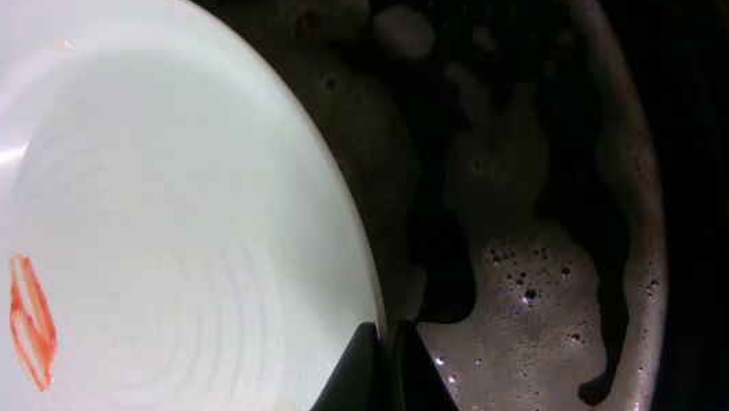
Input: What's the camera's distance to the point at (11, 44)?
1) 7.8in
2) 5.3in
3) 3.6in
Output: 2) 5.3in
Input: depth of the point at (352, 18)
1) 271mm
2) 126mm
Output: 2) 126mm
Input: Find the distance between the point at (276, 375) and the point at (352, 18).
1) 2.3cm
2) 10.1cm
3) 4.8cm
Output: 2) 10.1cm
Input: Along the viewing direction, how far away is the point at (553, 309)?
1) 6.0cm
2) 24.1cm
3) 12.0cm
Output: 3) 12.0cm
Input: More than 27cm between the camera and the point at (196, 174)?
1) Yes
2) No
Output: 2) No
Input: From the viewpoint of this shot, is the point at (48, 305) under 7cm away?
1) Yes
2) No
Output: 2) No
